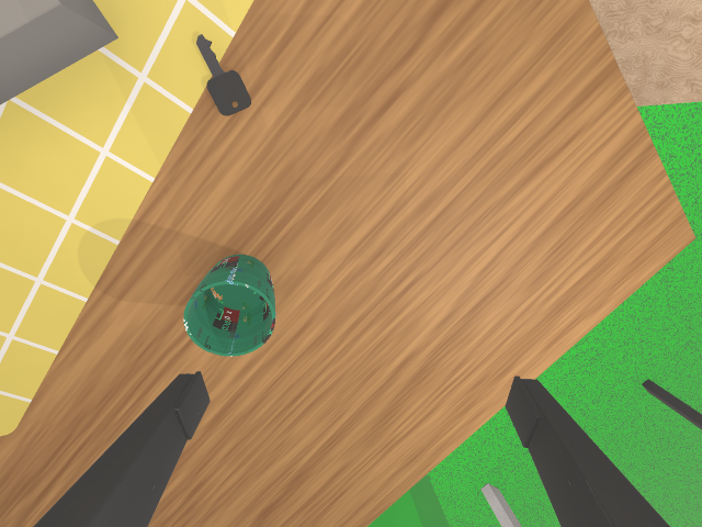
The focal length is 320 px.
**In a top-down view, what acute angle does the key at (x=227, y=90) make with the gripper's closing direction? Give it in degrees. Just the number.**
69

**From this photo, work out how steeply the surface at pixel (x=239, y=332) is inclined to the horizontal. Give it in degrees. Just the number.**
87

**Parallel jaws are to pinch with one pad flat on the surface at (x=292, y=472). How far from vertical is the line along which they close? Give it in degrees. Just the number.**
0

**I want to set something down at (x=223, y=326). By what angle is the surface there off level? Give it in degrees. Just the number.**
86

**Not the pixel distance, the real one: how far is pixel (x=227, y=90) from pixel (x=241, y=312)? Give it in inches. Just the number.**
6

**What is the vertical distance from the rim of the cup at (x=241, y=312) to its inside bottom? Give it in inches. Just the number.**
2

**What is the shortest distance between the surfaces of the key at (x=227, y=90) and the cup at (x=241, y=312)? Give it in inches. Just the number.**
4

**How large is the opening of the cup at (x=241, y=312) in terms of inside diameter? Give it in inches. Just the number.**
2

